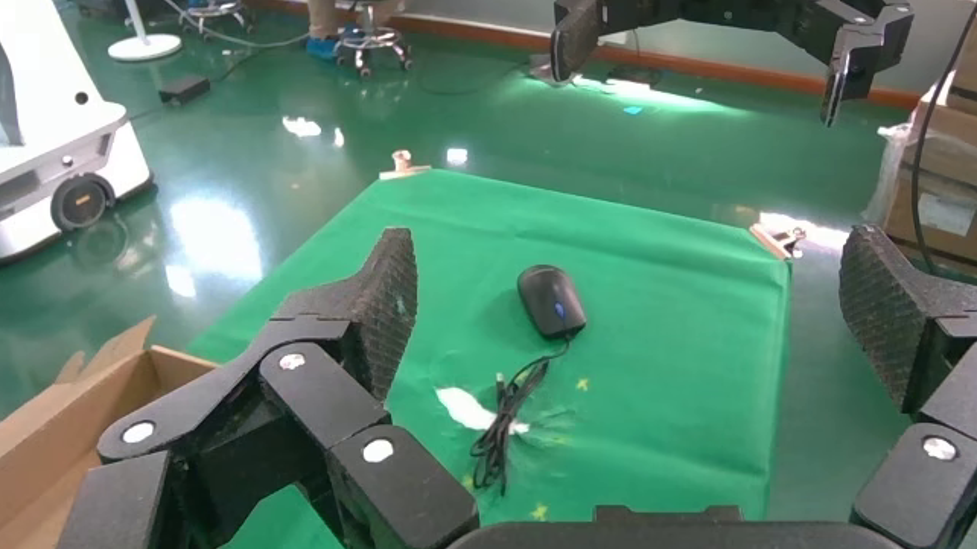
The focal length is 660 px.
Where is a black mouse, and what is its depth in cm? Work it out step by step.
Pixel: (553, 298)
Endpoints: (526, 311), (576, 292)
Size in the image = √((576 - 526)² + (311 - 292)²) = 53 px
Actual size ≈ 5.7 cm
Depth = focal length × actual size / size in the image = 660 × 5.7 / 53 = 71.0 cm
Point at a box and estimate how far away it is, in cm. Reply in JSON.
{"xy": [35, 434], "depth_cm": 52.0}
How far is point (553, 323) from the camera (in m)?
0.686
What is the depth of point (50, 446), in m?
0.536
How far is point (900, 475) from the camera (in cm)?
8.0
